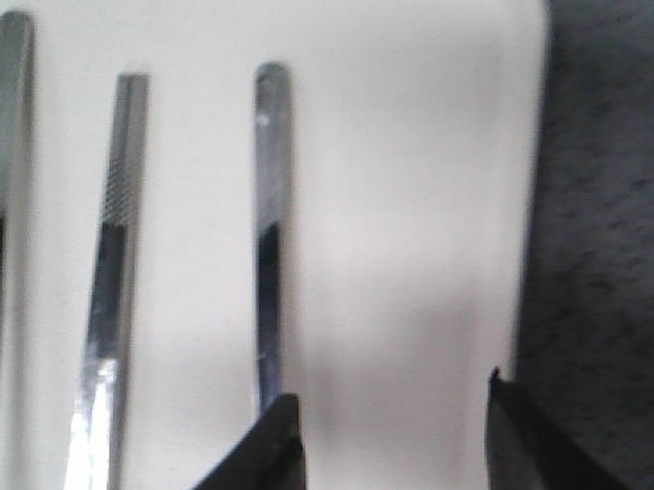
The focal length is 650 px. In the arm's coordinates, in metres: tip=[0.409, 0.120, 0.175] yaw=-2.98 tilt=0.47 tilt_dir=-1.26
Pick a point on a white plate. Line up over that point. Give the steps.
White plate: pixel (412, 55)
Where the gripper would land: (415, 401)
Gap right in the image ≈ 0.002 m
Gap up in the image ≈ 0.093 m
Image right, in the arm's axes = (cos(yaw), sin(yaw)) = (cos(-2.98), sin(-2.98)) = (-0.987, -0.161)
Image up, in the arm's axes = (-sin(yaw), cos(yaw)) = (0.161, -0.987)
Move = gap right × image right + gap up × image up = 0.002 × (-0.987, -0.161) + 0.093 × (0.161, -0.987) = (0.013, -0.092) m
Goal = tip + move = (0.409, 0.120) + (0.013, -0.092) = (0.422, 0.028) m
Distance to move = √(0.013² + (-0.092)²) = 0.093 m
Lined up before moving (within 0.02 m)? 0.093 ≥ 0.02, so no
